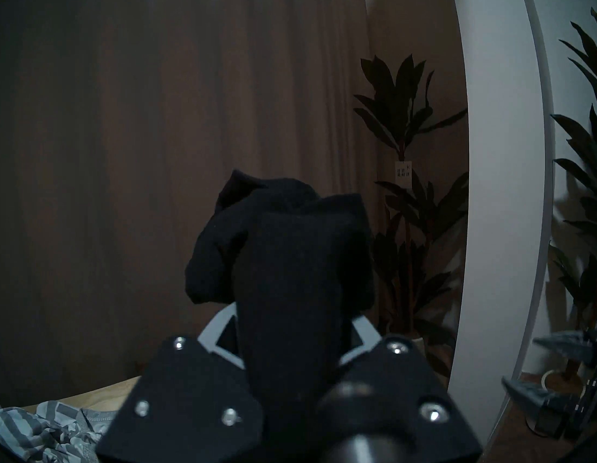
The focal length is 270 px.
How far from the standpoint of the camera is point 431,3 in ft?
3.843

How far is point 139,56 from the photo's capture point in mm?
755

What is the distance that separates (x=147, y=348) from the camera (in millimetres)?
923

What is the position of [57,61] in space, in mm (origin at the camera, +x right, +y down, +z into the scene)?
(-736, -509, 602)

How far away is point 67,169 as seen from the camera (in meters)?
0.683

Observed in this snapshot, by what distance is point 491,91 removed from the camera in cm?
63.4

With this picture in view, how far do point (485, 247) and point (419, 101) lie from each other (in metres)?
0.948

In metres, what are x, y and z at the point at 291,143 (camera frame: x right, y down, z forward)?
(-0.028, -0.385, 1.127)

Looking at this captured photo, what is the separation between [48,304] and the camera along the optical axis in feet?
2.240

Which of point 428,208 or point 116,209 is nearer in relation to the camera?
point 116,209

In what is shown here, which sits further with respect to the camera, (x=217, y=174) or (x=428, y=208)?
(x=428, y=208)

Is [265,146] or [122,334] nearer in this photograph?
[122,334]

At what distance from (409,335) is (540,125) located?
3.628 ft

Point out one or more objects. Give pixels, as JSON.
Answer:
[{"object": "striped cloth", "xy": [36, 428]}]

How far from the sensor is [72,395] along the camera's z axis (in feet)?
2.393

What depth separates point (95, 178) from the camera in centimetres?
74.3

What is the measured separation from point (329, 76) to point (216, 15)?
0.582m

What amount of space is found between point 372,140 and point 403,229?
56.5 centimetres
